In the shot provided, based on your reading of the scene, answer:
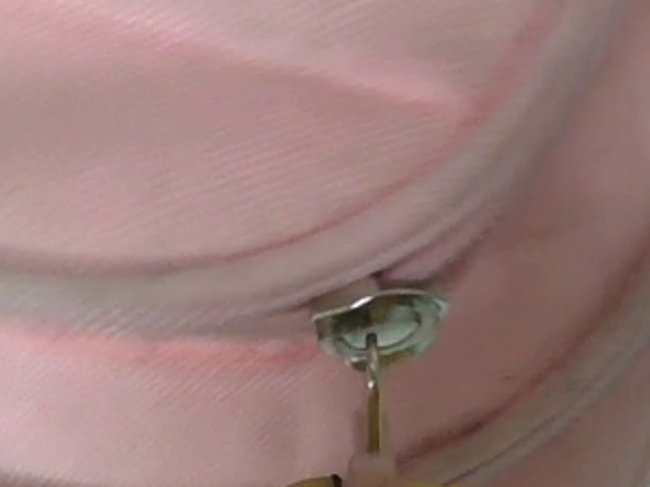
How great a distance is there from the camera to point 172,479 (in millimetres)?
118

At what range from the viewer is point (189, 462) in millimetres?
118

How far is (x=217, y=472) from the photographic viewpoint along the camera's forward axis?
117mm

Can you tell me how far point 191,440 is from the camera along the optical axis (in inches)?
4.61

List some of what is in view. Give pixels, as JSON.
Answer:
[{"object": "bag", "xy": [89, 59]}, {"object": "metal slider", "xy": [382, 323]}]
